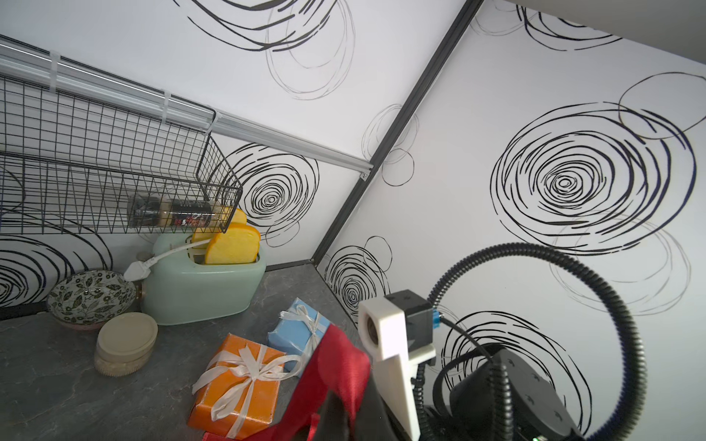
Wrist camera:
**Question:** Say which is nearer to the lens: the spot at pixel (x=460, y=403) or the light-blue box.
**Answer:** The spot at pixel (x=460, y=403).

**Question:** Find a toaster and give the pixel.
**Answer:** (x=202, y=282)

**Question:** Find a small orange box and give the pixel.
**Answer:** (x=236, y=398)

**Question:** In this picture, how far from the camera is the spot at pixel (x=90, y=265)? A rough figure will do. Spell it out.
**Answer:** Twenty inches.

**Question:** is the spot at pixel (x=219, y=266) closer than 40 inches to the camera
**Answer:** Yes.

